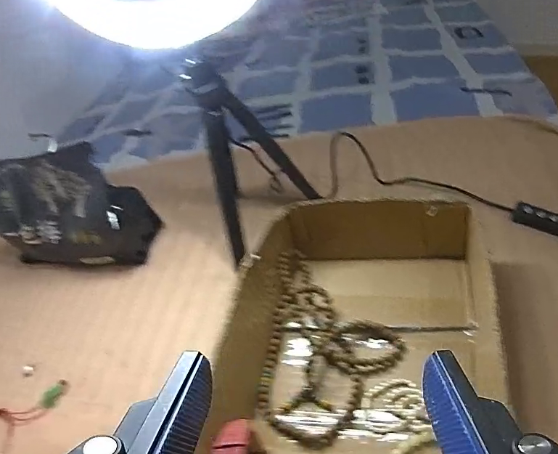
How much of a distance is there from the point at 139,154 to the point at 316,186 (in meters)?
0.348

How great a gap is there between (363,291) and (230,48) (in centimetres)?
87.0

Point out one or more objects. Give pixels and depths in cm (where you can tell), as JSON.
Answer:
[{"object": "long brown wooden bead strand", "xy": [327, 350]}, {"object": "black printed foil bag", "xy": [59, 216], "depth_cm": 47.6}, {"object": "tan-covered bed", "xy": [51, 314], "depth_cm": 45.4}, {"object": "black tripod", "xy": [219, 151], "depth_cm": 39.9}, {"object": "shallow brown cardboard box", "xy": [487, 270], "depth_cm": 27.6}]

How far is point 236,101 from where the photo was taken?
39.6 cm

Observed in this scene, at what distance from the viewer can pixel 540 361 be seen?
276 mm

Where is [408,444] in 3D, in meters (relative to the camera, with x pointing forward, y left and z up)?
(0.249, -0.079, -0.137)

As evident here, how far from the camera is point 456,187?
0.446m

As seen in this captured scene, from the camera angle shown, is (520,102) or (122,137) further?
(122,137)

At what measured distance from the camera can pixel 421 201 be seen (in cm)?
34.4

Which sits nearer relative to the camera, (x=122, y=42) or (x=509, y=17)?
(x=122, y=42)

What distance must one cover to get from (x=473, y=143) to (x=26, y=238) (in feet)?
1.871

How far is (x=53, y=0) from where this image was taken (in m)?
0.343

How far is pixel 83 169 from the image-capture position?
42.6 centimetres

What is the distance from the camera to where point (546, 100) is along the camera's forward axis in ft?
1.817

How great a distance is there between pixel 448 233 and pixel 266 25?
2.994 feet

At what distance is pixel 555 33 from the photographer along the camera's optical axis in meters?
1.319

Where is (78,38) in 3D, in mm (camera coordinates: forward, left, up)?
(1022, 538, 498)

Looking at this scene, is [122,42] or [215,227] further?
[215,227]
